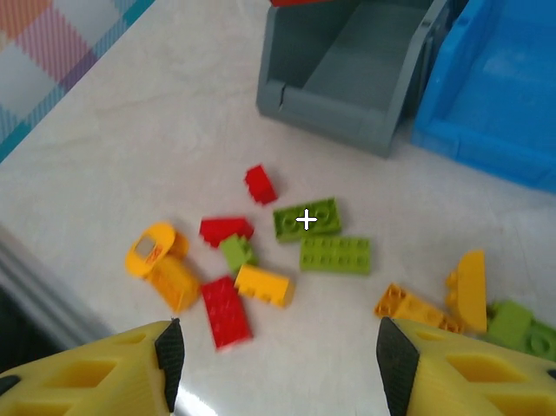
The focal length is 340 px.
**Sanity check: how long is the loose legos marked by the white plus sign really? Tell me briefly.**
My estimate is 6.4 centimeters.

